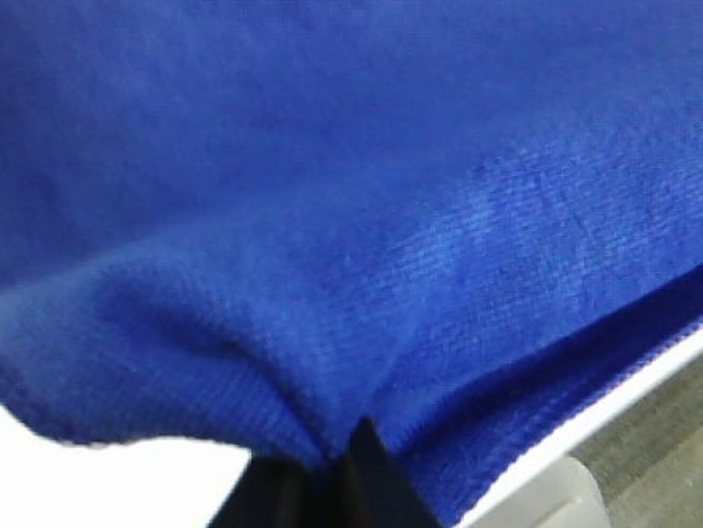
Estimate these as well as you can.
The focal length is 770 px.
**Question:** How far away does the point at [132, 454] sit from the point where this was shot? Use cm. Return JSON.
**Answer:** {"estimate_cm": 21}

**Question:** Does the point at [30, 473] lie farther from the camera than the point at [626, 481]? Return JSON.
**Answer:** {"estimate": false}

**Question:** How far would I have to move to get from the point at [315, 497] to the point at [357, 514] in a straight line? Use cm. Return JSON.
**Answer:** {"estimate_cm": 2}

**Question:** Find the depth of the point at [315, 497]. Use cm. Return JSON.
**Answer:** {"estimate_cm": 11}

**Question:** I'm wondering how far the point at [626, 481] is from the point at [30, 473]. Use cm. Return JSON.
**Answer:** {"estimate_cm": 146}

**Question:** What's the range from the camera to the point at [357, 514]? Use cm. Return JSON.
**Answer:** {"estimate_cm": 9}

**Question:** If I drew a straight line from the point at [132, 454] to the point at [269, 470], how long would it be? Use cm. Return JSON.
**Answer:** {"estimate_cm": 13}

